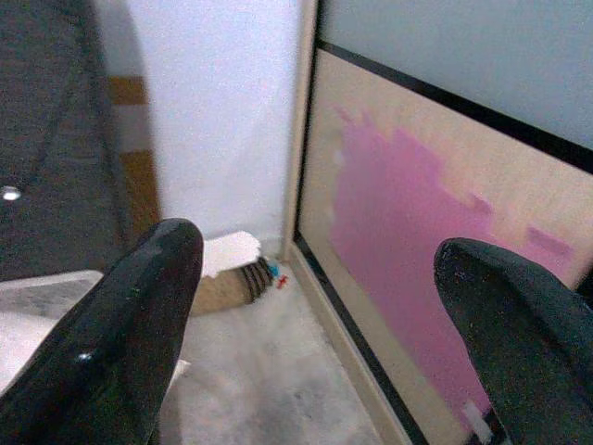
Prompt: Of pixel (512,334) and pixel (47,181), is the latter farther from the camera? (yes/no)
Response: yes

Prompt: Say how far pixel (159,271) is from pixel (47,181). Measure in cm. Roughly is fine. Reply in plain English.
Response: My estimate is 61cm.

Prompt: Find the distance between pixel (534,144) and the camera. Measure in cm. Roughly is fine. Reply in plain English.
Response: Somewhere near 42cm.

